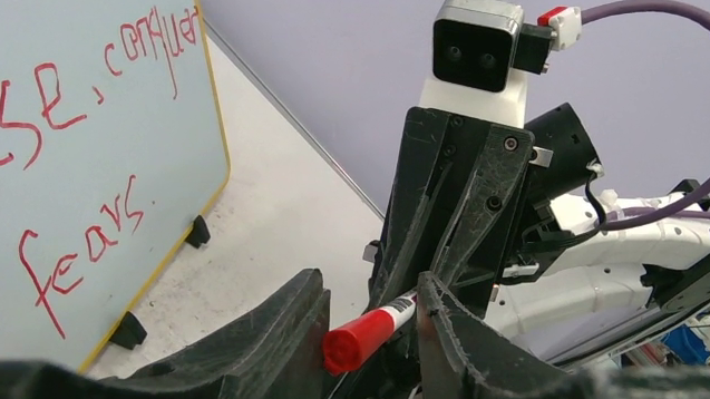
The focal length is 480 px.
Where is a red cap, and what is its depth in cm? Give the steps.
Position in the image: (353, 341)
Endpoints: (348, 322), (366, 359)
Size in the image = √((366 - 348)² + (359 - 322)²) = 41 px
Actual size ≈ 1.1 cm
Depth = focal length × actual size / size in the image = 480 × 1.1 / 41 = 12.9 cm
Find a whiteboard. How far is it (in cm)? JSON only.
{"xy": [74, 159], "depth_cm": 34.4}
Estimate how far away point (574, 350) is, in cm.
77.8
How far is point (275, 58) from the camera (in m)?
0.863
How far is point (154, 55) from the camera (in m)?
0.420
